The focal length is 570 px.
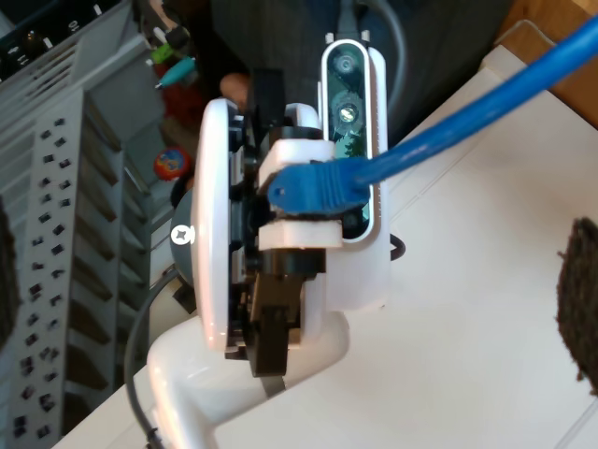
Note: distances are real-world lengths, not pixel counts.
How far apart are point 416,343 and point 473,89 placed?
899 millimetres

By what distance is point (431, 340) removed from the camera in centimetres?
168.9

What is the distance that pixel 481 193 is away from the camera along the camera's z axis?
1.839 meters

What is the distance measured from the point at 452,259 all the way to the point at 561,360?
0.409m

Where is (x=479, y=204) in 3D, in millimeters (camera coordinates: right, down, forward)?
(555, -58, 1824)

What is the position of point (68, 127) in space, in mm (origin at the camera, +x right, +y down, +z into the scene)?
(-1606, -642, 3884)

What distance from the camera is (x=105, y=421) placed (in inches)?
60.80

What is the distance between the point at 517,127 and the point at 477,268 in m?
0.523

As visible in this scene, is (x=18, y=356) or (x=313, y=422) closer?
(x=313, y=422)

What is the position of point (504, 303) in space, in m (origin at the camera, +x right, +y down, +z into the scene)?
(0.585, 0.239, 1.689)

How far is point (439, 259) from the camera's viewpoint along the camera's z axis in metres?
1.773

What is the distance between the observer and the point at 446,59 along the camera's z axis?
159.2 centimetres

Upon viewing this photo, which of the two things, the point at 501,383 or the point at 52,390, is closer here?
the point at 501,383

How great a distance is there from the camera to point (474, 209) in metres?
1.821

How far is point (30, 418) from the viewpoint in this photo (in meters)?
2.953

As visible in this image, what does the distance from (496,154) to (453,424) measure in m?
0.864

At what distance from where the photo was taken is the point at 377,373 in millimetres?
1674

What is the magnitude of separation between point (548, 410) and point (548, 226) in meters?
0.543

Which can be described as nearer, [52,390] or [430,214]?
[430,214]

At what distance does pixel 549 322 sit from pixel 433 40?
0.864 meters

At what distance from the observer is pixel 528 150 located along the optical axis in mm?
1877
